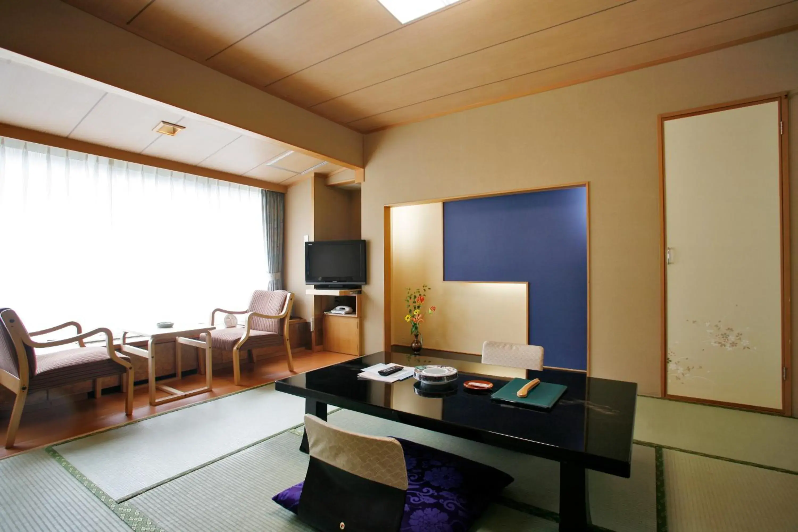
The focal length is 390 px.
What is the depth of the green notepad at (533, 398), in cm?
181.2
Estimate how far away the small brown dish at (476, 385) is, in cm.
196.3
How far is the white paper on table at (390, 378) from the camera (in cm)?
224.0
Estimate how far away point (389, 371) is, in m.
2.285
